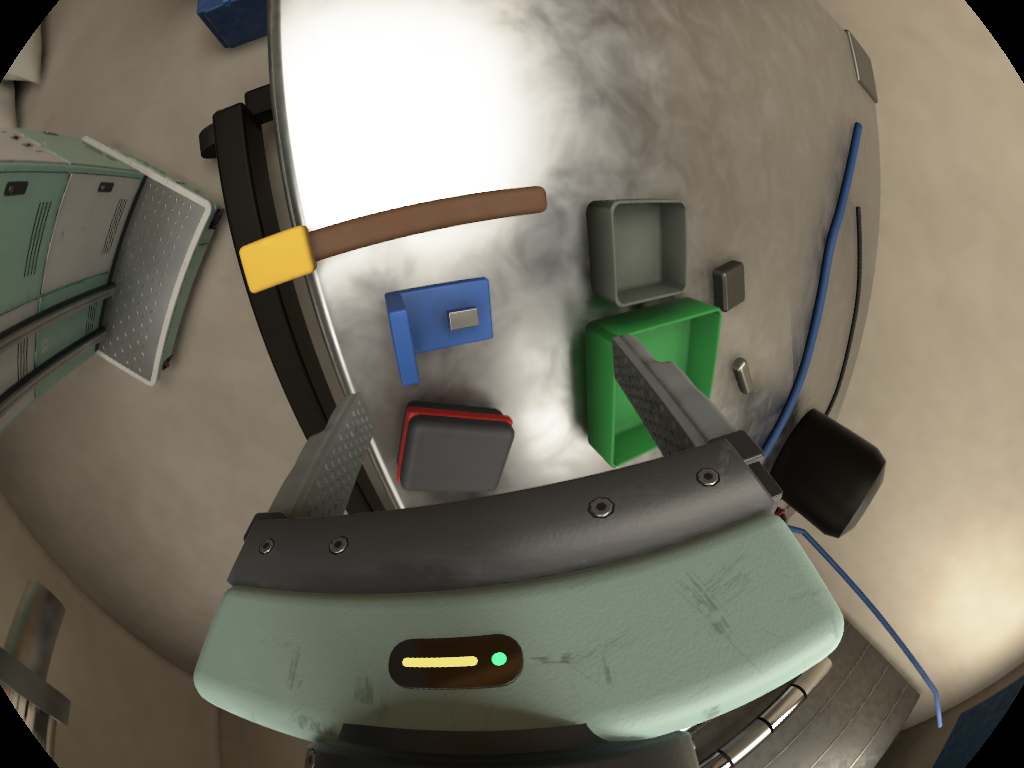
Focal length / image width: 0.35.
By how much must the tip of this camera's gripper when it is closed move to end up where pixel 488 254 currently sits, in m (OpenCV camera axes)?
(-0.007, -0.102, 0.116)

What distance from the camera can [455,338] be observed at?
0.904 ft

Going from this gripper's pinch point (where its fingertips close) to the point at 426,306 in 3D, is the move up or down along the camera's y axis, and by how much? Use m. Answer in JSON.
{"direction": "up", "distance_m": 0.058}

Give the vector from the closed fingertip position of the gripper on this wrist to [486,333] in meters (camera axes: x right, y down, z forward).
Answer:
(-0.009, -0.041, 0.131)

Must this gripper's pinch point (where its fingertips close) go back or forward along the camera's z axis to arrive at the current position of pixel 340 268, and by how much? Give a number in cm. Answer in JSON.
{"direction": "forward", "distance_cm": 7.8}

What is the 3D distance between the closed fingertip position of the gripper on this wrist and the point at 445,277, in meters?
0.144

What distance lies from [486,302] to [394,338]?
9.1cm

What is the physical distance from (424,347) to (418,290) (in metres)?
0.045

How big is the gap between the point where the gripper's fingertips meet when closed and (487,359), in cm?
15.7

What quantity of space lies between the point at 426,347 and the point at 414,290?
4.6 cm

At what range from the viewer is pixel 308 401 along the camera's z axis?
0.787m

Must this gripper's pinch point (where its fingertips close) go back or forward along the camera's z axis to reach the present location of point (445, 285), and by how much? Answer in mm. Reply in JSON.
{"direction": "forward", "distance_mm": 103}

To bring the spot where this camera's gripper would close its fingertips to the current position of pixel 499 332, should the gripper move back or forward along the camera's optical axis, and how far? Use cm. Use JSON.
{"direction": "forward", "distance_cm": 14.8}

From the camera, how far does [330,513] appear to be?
10.3 centimetres

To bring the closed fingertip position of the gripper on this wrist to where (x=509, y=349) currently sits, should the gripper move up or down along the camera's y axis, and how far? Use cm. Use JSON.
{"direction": "up", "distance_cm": 3.0}

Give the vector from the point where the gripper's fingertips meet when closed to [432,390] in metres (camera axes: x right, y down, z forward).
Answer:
(-0.057, 0.005, 0.148)

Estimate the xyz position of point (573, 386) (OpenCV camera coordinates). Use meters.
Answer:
(0.062, 0.003, 0.356)

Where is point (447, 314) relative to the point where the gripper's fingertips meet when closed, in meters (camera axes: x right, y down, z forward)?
(-0.036, -0.051, 0.103)

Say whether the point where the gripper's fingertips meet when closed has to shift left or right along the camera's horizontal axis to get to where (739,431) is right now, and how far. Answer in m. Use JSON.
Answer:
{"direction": "right", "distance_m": 0.069}

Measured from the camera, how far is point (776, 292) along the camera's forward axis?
1.439ft
